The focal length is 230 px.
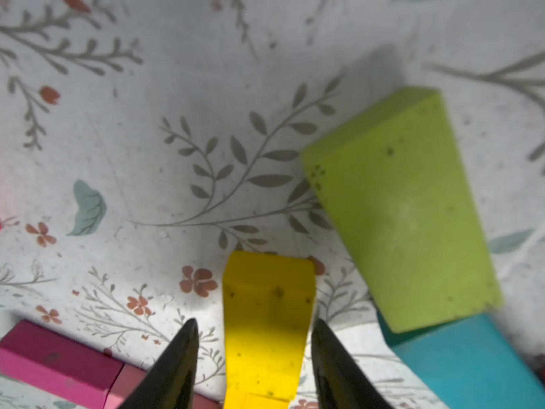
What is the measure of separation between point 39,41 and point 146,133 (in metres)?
0.035

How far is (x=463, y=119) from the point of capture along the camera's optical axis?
6.0 cm

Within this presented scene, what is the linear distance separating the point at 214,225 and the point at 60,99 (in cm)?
5.8

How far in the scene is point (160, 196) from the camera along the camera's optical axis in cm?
7.6

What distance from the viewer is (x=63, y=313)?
0.112 metres

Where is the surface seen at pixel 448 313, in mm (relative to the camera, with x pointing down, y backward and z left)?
(29, -69, -49)

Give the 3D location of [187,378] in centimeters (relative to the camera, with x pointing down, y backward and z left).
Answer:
(5.8, -8.1, 3.0)

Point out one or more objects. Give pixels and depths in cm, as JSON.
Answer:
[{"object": "worktop", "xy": [153, 89], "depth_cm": 6.1}, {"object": "yellow block", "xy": [268, 311], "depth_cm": 7.5}]

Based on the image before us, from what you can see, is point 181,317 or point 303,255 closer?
point 303,255

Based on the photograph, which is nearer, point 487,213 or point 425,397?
point 487,213

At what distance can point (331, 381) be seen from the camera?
2.95 inches

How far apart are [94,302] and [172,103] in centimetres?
10.1

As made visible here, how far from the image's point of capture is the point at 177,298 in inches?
3.89

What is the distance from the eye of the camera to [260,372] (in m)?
0.089

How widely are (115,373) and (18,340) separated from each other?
5.1cm

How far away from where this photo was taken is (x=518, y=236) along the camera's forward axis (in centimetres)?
7.3

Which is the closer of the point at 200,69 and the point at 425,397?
the point at 200,69

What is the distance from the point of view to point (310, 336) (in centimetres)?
10.2
